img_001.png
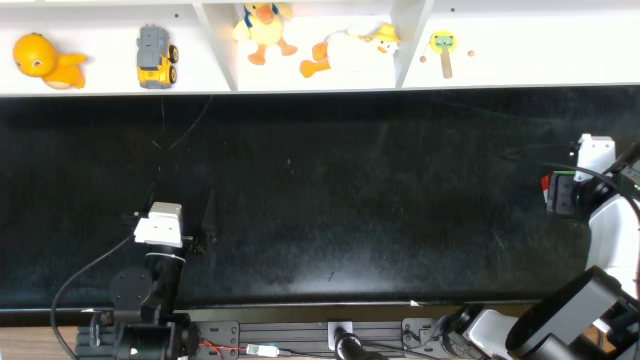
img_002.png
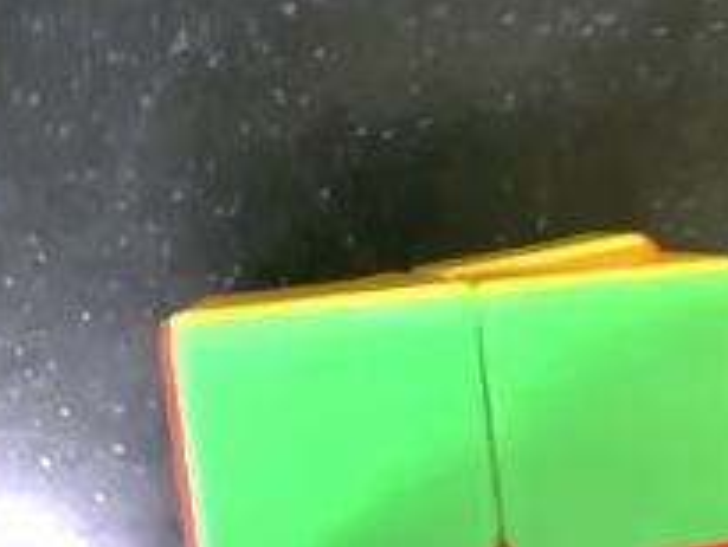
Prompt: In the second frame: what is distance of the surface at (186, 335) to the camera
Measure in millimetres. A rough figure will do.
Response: 94mm

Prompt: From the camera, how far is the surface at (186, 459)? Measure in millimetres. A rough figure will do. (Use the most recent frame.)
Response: 94mm

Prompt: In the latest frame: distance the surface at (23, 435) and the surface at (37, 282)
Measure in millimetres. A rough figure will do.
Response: 18mm

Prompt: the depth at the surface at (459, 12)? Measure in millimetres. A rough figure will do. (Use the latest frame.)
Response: 144mm

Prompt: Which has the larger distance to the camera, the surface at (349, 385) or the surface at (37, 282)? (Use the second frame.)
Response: the surface at (37, 282)

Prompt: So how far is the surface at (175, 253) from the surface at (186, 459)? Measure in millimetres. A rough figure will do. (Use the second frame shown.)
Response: 54mm

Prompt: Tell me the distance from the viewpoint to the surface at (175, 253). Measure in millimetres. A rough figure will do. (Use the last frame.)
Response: 145mm

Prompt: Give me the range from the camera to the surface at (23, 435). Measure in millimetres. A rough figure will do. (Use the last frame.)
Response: 145mm

